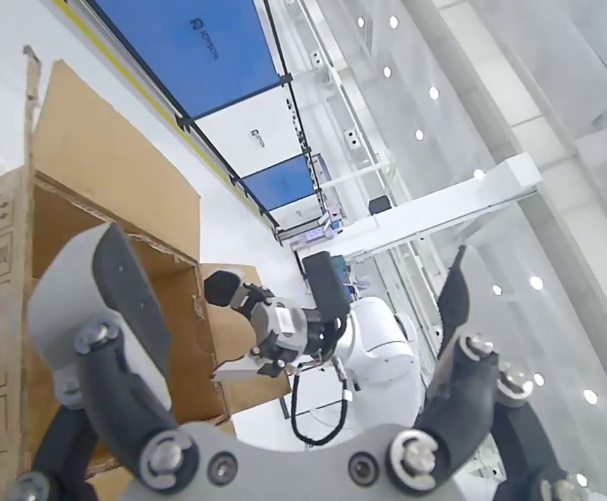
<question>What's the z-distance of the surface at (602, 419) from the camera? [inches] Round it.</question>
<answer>Looks like 184 in.</answer>
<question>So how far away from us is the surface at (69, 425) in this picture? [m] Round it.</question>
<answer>Looks like 0.08 m.</answer>
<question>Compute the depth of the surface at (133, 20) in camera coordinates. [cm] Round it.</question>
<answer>It's about 198 cm away.</answer>
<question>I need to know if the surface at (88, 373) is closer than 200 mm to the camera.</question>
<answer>yes</answer>
